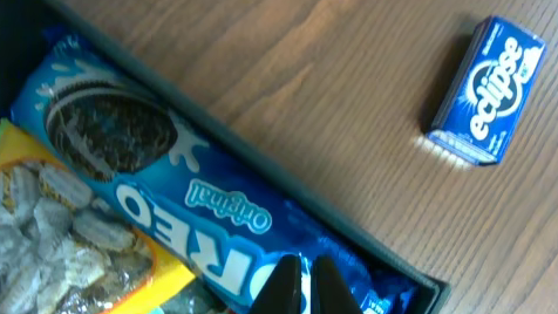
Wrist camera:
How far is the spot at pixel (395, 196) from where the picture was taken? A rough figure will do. 21 centimetres.
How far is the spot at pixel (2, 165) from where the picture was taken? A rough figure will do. 16 centimetres.
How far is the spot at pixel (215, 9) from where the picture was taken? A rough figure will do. 21 centimetres.
